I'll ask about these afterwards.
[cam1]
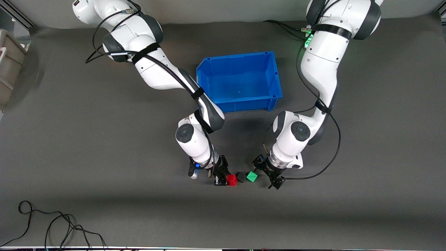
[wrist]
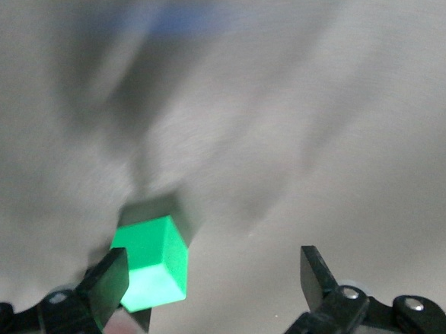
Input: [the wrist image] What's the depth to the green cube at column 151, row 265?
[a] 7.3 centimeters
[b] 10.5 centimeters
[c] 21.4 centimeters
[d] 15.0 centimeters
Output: d
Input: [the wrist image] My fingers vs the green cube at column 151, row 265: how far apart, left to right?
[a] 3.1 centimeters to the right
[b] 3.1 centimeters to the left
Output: b
